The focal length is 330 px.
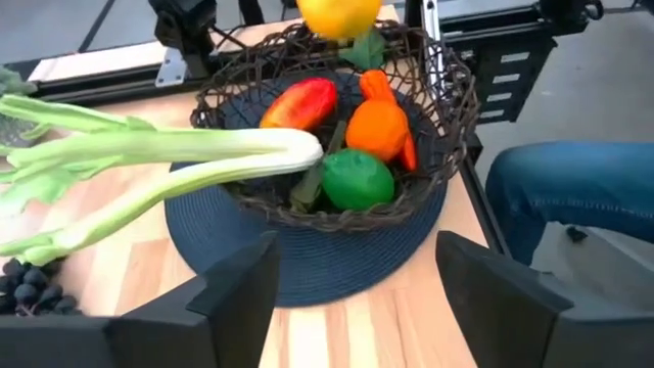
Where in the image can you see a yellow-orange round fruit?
[337, 13]

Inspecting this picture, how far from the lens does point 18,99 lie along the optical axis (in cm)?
25.4

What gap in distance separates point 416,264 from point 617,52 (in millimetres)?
2011

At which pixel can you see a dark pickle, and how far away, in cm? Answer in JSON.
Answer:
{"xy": [308, 184], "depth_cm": 38.1}

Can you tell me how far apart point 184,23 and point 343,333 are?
472mm

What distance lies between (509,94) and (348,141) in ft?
1.337

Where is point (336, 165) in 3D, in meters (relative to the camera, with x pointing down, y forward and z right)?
(-0.023, 0.347, 0.007)

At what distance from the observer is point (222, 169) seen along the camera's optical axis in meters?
0.295

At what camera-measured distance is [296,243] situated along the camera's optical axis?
0.384 metres

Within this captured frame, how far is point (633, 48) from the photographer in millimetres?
1642

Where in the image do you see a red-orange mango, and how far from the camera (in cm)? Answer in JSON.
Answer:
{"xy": [298, 102], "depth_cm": 41.4}

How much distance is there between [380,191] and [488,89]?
39.9 cm

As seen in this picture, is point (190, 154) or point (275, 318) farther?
point (275, 318)

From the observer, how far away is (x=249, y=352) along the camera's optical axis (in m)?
0.077

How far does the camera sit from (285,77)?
1.760ft

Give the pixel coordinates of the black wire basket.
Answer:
[450,113]

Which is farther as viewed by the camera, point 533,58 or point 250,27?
point 250,27

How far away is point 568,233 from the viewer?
3.652 feet

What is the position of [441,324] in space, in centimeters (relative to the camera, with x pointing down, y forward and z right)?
(13.4, 32.0, 10.9)

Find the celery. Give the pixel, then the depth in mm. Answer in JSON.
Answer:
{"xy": [154, 153], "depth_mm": 266}

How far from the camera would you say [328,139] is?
441 mm

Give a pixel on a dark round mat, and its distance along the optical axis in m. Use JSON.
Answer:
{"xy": [308, 267], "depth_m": 0.366}

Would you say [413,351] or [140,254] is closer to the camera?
[413,351]
